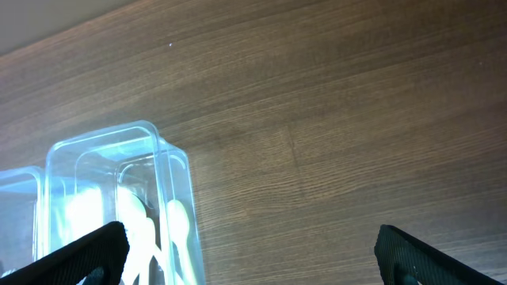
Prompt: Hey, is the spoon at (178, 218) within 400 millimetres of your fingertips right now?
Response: yes

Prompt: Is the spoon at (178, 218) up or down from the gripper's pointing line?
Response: down

